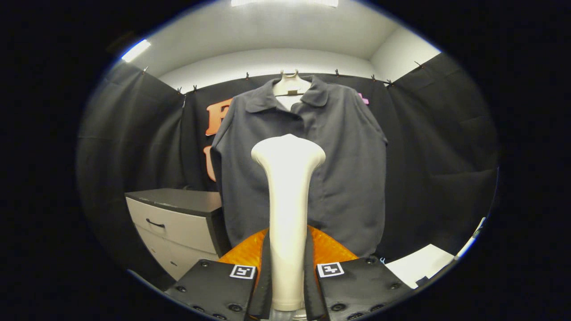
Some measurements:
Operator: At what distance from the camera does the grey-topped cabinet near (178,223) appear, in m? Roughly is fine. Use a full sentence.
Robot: The grey-topped cabinet near (178,223) lies at roughly 0.33 m from the camera.
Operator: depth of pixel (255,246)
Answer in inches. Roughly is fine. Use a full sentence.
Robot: The distance from the camera to pixel (255,246) is 4 in.
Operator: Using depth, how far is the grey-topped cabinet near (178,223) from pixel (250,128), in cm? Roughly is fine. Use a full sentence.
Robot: distance from the grey-topped cabinet near (178,223) to pixel (250,128) is roughly 41 cm
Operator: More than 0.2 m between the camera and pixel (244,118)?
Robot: Yep
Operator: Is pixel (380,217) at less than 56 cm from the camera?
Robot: Yep
